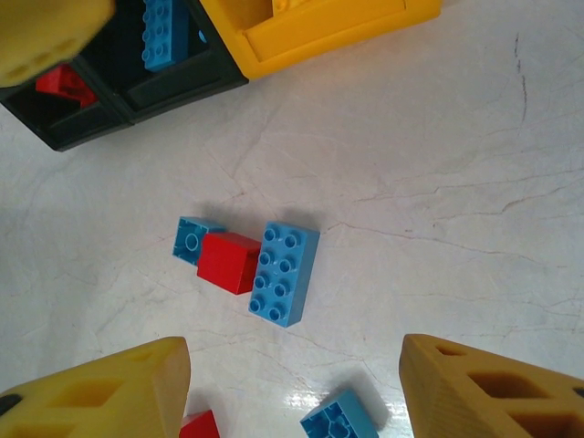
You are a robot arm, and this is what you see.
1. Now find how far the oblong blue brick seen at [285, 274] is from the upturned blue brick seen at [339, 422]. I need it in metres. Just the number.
0.094
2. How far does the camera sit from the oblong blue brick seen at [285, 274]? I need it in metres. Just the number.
0.229
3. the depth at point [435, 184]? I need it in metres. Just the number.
0.202
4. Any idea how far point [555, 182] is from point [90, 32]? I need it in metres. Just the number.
0.232
